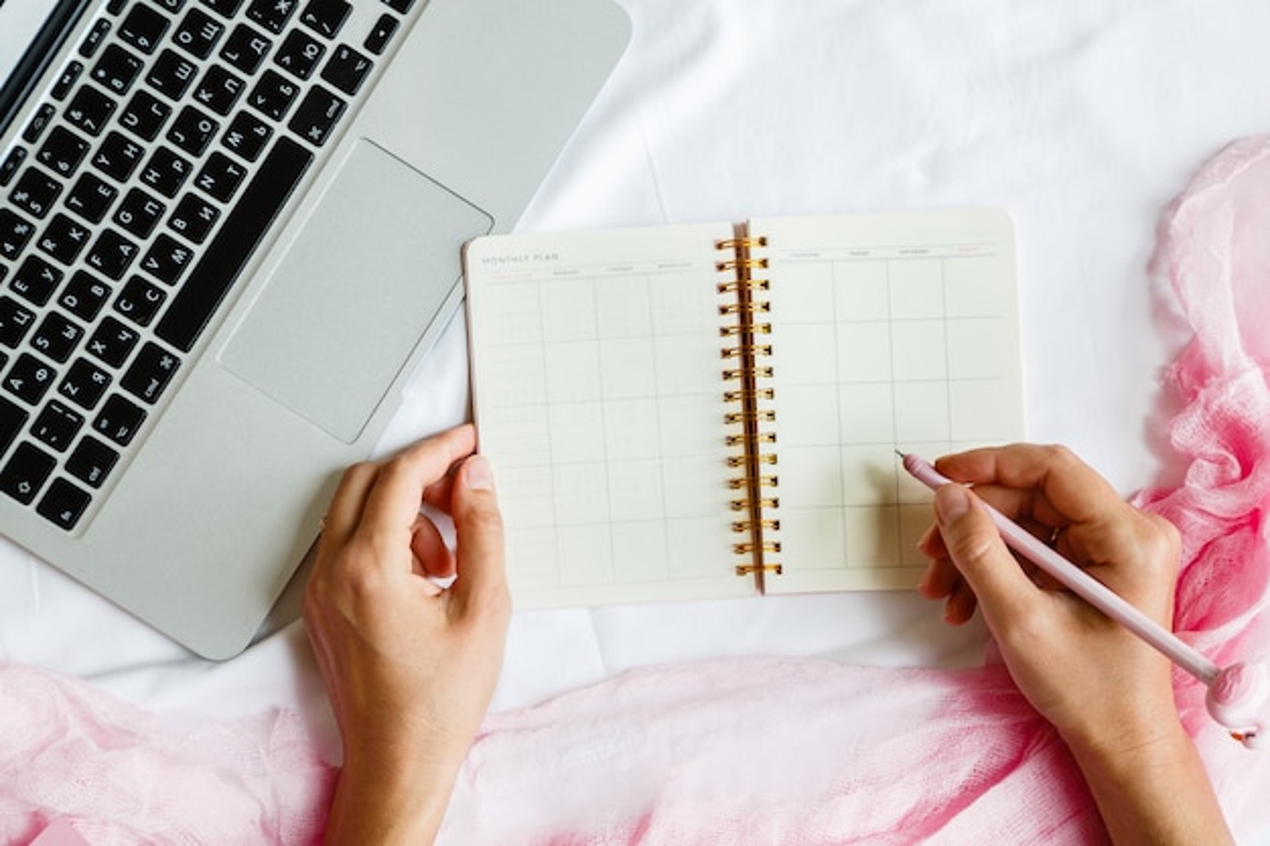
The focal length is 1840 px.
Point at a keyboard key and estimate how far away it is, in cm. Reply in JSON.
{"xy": [234, 244], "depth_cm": 70.9}
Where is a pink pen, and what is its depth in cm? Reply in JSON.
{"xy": [1226, 684], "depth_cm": 64.6}
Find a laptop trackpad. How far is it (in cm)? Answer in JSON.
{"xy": [356, 293], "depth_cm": 71.8}
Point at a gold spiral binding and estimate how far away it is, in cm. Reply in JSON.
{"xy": [747, 402], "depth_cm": 73.9}
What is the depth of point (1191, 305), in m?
0.729
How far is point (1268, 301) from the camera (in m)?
0.729
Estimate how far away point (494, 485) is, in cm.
73.6
